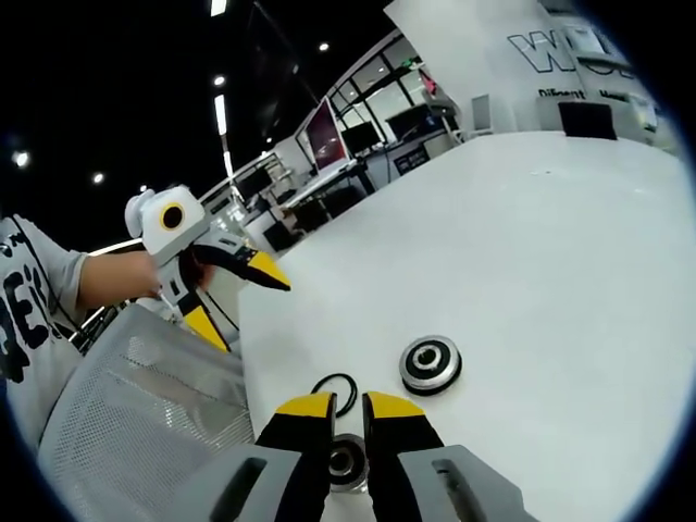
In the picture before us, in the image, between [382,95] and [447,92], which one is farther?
[382,95]

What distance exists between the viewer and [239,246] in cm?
21.4

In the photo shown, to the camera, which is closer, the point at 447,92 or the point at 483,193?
the point at 483,193

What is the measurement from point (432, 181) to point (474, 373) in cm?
50.1

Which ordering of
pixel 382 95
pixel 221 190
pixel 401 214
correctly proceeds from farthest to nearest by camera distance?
pixel 221 190, pixel 382 95, pixel 401 214

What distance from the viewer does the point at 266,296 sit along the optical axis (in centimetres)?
41.3

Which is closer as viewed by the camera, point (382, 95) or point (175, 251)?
point (175, 251)

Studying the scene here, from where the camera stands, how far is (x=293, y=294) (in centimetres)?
36.4

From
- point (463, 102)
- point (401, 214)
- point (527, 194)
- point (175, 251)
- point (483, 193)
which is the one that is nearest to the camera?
point (175, 251)

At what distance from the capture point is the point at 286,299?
358 millimetres

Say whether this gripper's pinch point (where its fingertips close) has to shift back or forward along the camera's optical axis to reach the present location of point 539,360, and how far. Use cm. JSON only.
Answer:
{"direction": "back", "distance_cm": 1.9}

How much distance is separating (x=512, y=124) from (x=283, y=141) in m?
4.635

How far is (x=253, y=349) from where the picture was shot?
28.6 centimetres

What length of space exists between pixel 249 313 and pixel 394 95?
3.929 meters

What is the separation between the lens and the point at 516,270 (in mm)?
176

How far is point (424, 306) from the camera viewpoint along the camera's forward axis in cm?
20.6

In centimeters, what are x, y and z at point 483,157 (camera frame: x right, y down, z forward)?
(37.8, -34.1, 50.8)

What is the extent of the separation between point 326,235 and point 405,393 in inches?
17.41

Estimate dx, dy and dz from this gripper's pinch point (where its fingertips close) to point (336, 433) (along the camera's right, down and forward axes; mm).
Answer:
(-14, 53, 15)

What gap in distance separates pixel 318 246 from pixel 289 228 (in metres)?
3.371

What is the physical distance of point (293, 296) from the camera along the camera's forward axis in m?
0.355

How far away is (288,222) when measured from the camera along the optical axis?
376.9cm

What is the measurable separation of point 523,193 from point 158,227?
1.571ft

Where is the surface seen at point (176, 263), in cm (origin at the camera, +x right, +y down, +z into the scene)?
(-18.0, -1.4, 18.9)

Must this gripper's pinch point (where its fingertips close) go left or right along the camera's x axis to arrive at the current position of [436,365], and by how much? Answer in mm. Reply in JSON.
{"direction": "right", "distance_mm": 50}

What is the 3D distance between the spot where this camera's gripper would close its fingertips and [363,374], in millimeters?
54

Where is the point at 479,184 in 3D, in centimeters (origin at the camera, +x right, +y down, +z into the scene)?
(25.0, -18.0, 37.0)
